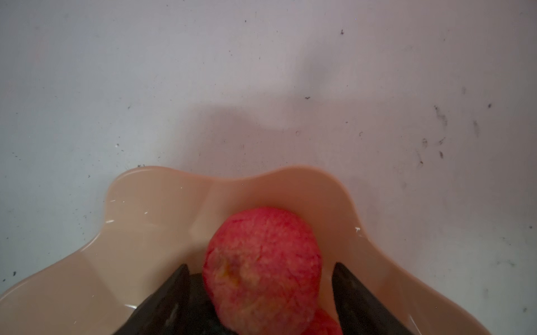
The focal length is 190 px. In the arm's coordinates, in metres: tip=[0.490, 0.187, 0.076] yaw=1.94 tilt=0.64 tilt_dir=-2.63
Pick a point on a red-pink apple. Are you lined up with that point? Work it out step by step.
Red-pink apple: at (261, 261)
Going straight down, the gripper lands at: (257, 273)
Offset right in the image ≈ 0.004 m
Offset up in the image ≈ 0.011 m
Image right, in the arm's axes = (cos(yaw), sin(yaw)) = (cos(1.94), sin(1.94)) = (-0.361, 0.933)
Image up, in the arm's axes = (-sin(yaw), cos(yaw)) = (-0.933, -0.361)
Move = offset right × image right + offset up × image up = 0.004 × (-0.361, 0.933) + 0.011 × (-0.933, -0.361) = (-0.012, 0.000) m
Goal = tip + move = (0.490, 0.187) + (-0.012, 0.000) = (0.478, 0.187) m
Length of the move = √((-0.012)² + 0.000²) = 0.012 m
Lined up (within 0.02 m)? 0.012 < 0.02, so yes
